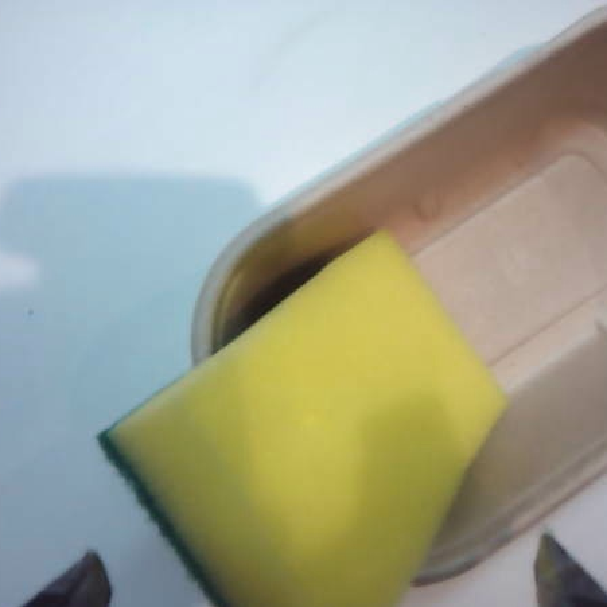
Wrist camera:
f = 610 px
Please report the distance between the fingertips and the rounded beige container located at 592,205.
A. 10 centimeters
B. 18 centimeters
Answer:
B
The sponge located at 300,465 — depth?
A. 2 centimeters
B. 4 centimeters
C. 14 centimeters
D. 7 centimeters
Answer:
C
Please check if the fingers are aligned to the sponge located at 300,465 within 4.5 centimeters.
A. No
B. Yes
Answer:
B
